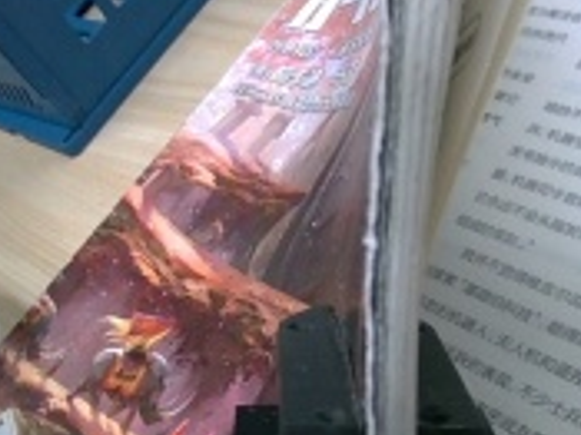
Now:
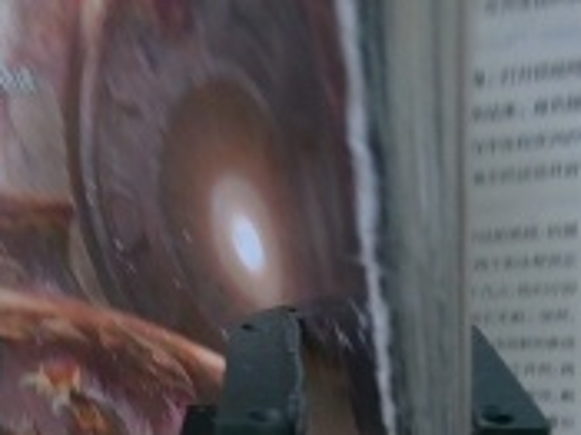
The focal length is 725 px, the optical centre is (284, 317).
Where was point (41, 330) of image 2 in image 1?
moved
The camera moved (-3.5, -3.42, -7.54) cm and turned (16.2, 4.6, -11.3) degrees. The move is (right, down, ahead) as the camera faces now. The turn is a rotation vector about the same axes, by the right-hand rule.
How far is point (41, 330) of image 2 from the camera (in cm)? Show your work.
In image 1: it moved, so can't triangulate
Depth ≈ 16.9 cm
